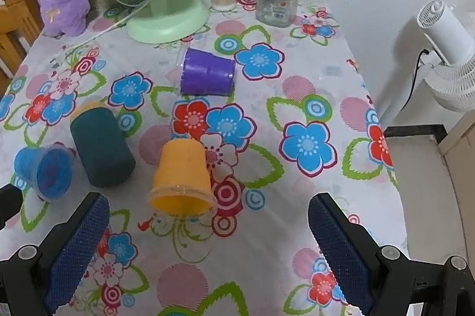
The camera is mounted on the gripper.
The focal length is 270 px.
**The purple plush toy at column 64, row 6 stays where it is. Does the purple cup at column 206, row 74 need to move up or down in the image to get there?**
Up.

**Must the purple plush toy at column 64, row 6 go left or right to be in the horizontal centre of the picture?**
Right.

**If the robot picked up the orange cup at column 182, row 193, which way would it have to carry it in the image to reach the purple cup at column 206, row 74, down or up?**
Up.

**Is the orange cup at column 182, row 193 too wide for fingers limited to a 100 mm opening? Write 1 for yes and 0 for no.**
0

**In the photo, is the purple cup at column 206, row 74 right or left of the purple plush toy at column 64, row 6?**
Right.

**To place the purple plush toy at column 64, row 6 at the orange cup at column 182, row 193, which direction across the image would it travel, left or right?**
Right.

